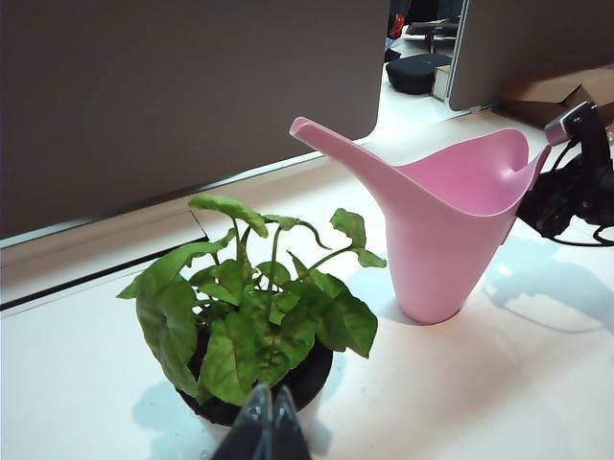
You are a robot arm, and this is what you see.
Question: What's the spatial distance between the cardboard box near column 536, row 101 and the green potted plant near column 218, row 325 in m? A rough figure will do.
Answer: approx 0.92 m

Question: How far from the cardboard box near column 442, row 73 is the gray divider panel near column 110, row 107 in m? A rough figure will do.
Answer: Around 0.79 m.

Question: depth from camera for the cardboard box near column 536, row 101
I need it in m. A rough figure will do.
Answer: 0.95 m from the camera.

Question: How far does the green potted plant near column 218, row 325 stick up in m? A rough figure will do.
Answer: It stands 0.28 m high.

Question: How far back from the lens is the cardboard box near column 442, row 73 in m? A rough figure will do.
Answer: It's roughly 1.08 m from the lens.

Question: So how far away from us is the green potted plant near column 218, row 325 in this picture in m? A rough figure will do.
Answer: About 0.29 m.

